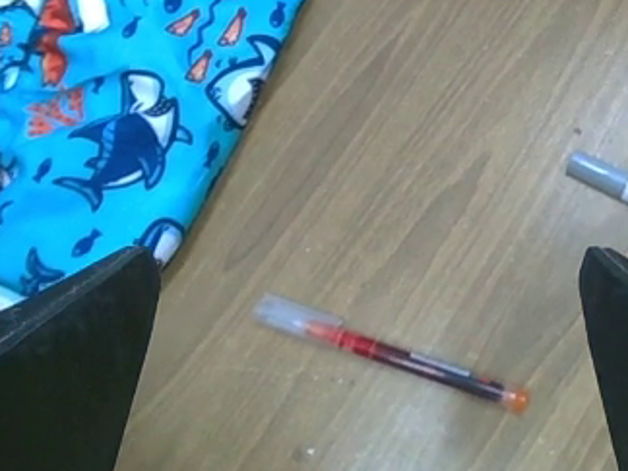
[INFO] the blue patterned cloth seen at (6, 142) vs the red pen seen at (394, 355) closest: red pen
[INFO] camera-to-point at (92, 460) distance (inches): 5.1
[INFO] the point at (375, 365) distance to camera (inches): 15.0
